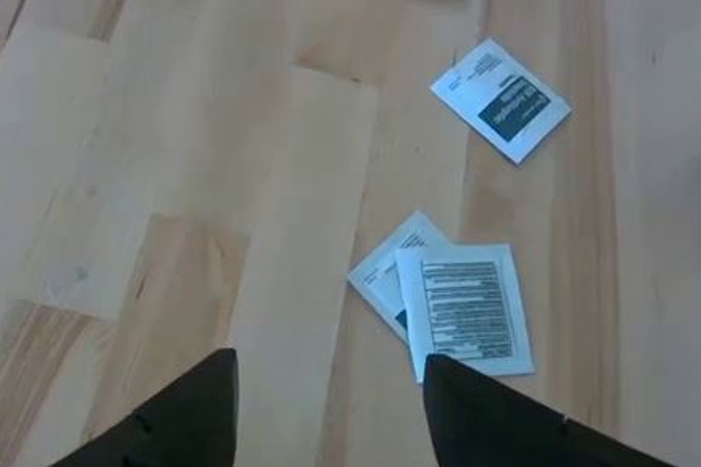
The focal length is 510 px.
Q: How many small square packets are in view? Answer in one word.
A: Three
Q: Tell me the sideways offset of the overlapping packets located at (x=453, y=304) relative to the end effector. I need it in inches. Just the number. Use signs: + is right.
A: 2.3
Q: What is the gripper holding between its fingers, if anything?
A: Nothing, it looks empty
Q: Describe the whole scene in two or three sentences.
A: Some small white packets with dark printing lie on a light wooden surface made of joined planks. Two of them overlap near the middle, and another lies apart toward the upper right. The dark tips of a gripper show at the bottom edge.
Q: How far is the overlapping packets located at (x=453, y=304) in front of your fingers, counting only the direction they point, in inches? Just the number.
A: 4.1
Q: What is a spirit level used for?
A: It is used to check whether a surface is perfectly horizontal or vertical.
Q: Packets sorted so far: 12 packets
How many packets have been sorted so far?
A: 12 packets
